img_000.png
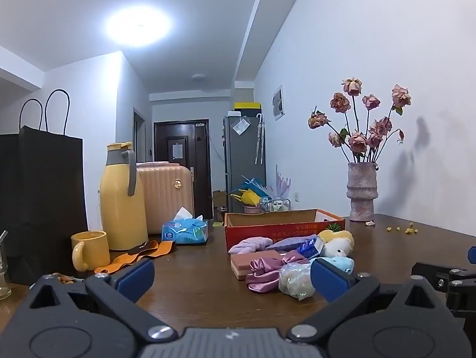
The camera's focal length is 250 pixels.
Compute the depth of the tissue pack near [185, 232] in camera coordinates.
Roughly 71.7 centimeters.
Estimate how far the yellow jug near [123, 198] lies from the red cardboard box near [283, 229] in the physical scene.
Roughly 45.1 centimeters.
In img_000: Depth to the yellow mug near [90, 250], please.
Roughly 49.0 centimeters.
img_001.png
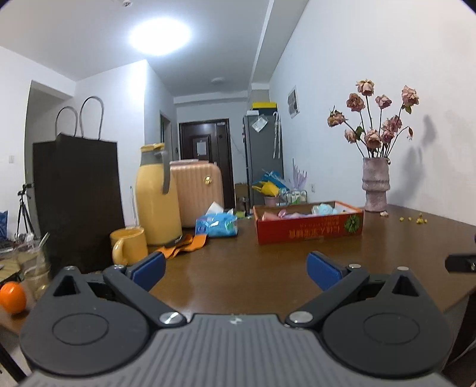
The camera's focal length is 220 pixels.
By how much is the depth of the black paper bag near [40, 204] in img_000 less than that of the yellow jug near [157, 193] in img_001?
23.9 centimeters.
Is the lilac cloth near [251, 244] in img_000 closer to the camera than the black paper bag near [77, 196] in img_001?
No.
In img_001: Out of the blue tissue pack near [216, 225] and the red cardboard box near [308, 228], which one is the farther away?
The blue tissue pack.
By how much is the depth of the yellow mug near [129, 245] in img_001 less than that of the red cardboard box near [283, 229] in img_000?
13.6 centimeters.
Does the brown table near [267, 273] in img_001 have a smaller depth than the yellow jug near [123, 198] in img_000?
Yes.
